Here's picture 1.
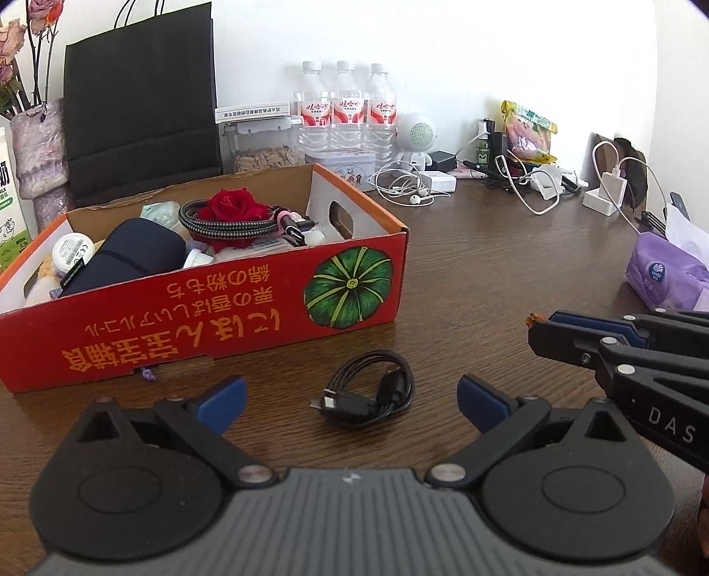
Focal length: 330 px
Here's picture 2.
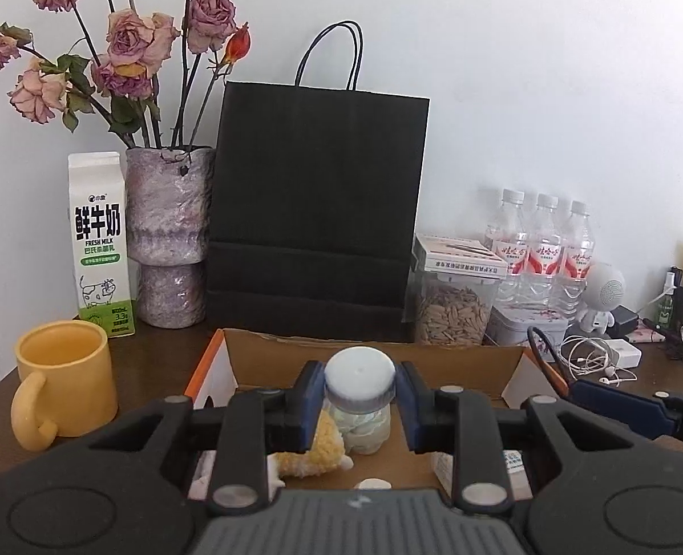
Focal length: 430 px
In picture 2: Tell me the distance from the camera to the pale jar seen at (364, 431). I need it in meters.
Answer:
0.337
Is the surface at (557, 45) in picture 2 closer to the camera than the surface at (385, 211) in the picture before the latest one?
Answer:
no
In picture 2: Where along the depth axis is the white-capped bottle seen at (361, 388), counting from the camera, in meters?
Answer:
0.135
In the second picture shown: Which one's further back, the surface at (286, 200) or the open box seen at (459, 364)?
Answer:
surface at (286, 200)
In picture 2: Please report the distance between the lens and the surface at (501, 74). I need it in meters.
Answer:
0.565
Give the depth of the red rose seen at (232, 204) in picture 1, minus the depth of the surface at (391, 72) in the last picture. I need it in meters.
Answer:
-0.327
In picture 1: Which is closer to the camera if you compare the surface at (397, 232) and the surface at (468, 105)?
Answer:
surface at (397, 232)
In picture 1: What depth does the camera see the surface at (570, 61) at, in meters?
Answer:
0.615
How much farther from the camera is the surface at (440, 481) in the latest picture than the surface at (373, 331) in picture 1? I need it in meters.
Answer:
0.083
